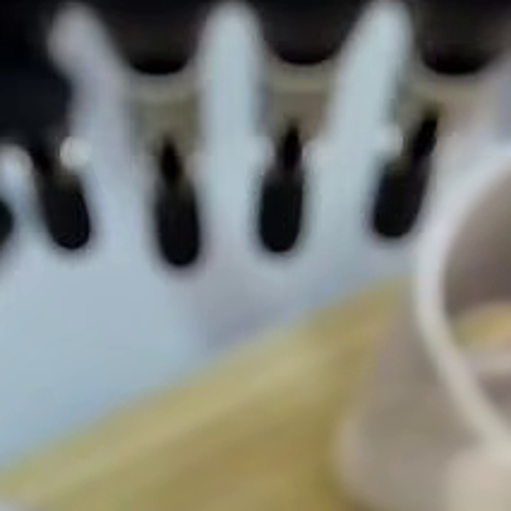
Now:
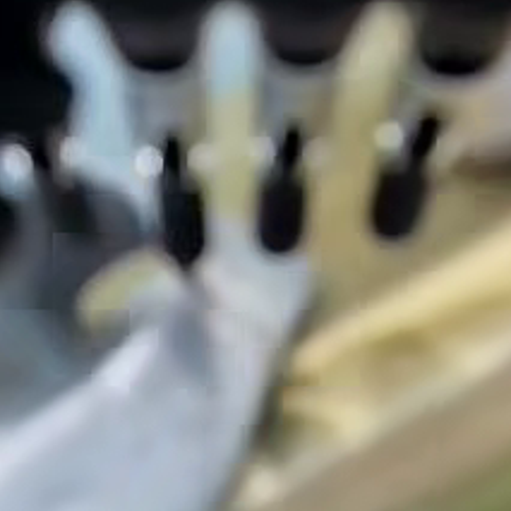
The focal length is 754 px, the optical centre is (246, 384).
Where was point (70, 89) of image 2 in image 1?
on the gripper
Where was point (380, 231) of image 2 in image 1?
on the gripper
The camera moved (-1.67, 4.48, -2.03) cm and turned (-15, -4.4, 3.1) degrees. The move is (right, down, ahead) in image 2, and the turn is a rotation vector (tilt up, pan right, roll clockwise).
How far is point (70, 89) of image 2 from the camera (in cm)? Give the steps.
Match in image 1: it moves with the camera, so can't triangulate
Depth: about 6.7 cm
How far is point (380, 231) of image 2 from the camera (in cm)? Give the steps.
Match in image 1: it moves with the camera, so can't triangulate
Depth: about 14.3 cm
